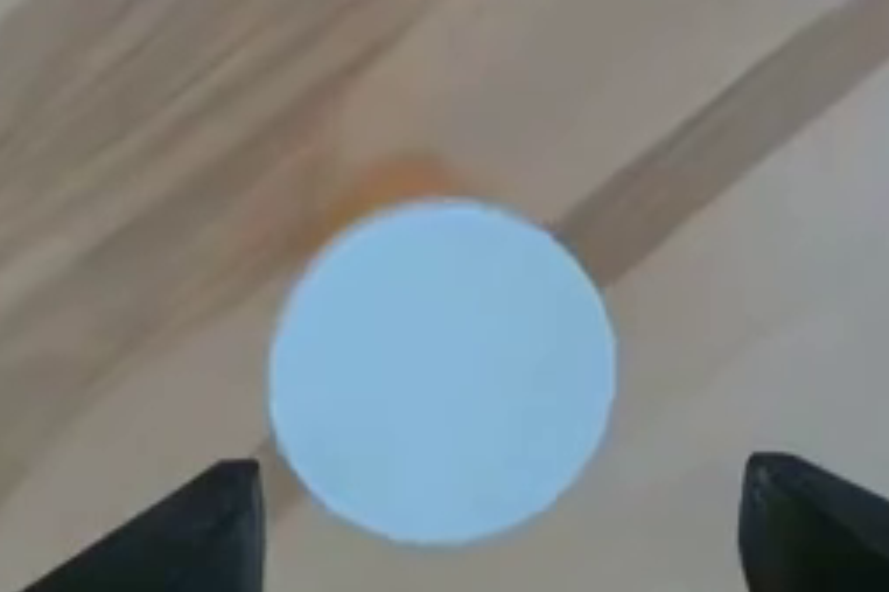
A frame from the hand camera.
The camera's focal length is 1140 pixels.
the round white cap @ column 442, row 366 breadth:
4.4 cm
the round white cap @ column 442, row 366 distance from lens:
14.2 cm
